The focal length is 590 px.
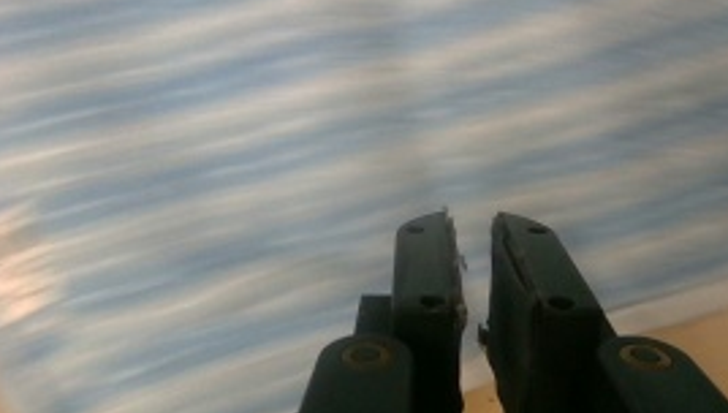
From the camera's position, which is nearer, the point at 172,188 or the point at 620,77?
the point at 620,77

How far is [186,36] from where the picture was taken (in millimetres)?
152

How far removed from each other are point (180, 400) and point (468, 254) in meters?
0.090

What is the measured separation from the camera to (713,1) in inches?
5.19

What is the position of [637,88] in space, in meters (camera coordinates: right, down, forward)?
(0.065, -0.028, 0.137)

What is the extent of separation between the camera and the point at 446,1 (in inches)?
5.55

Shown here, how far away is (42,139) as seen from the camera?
0.528 ft

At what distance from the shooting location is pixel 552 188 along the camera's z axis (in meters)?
0.143

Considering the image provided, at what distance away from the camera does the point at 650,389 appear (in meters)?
0.061

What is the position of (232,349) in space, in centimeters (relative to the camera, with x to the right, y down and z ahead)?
(-3.5, 3.9, 16.1)

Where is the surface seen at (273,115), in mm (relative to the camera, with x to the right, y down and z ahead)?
(-22, -22, 151)

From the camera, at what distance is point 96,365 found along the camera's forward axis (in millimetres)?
168

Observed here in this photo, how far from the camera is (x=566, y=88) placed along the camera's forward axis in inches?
5.49

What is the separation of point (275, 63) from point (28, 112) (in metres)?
0.067

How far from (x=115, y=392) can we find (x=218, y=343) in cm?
3.4

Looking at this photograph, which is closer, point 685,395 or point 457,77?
point 685,395

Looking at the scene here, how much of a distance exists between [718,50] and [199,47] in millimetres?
124

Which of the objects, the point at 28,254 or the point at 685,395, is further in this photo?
the point at 28,254

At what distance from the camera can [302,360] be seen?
15.9 cm

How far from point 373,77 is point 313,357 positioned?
0.244ft

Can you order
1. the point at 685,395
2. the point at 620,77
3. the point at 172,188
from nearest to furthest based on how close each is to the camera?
the point at 685,395, the point at 620,77, the point at 172,188

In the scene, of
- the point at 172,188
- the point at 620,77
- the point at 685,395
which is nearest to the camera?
the point at 685,395

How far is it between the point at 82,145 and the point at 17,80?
2.3 cm
